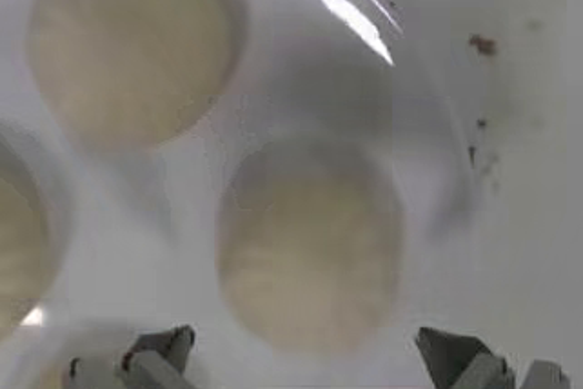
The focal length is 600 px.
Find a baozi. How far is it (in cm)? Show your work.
Pixel: (309, 239)
Endpoints: (303, 352), (316, 142)
Size in the image = sqrt((316 - 303)^2 + (352 - 142)^2) = 210 px
Physical size ≈ 9.8 cm
Depth = focal length * physical size / size in the image = 600 * 9.8 / 210 = 28.0 cm
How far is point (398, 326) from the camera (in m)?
0.285
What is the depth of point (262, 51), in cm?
26.0
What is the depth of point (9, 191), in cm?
25.0
